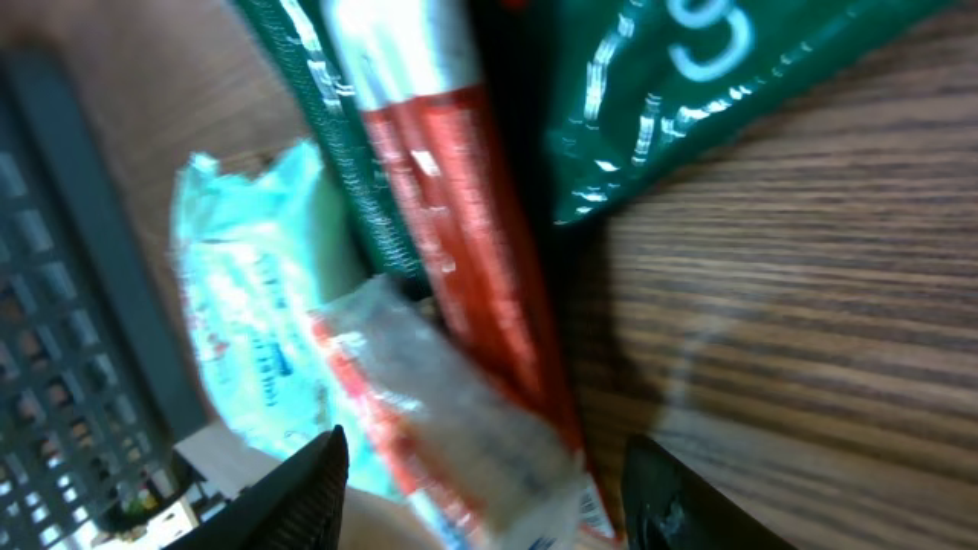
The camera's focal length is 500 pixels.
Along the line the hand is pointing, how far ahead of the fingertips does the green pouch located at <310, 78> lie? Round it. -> 2 inches.
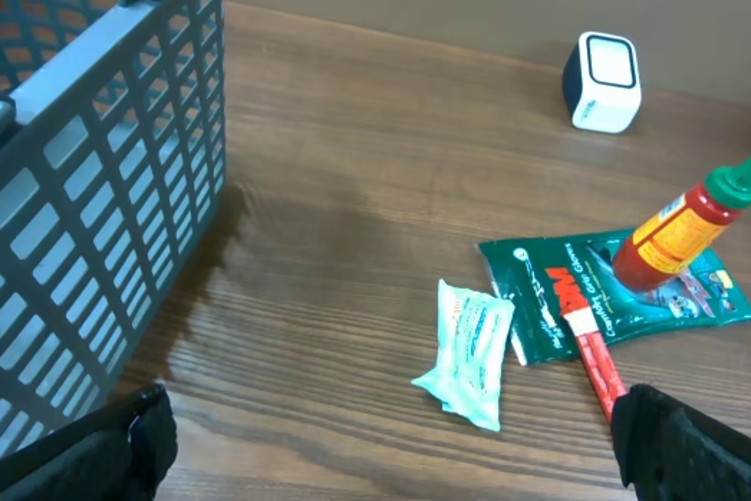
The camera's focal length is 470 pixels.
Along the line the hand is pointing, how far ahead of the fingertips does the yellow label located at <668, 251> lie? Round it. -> 13 inches.
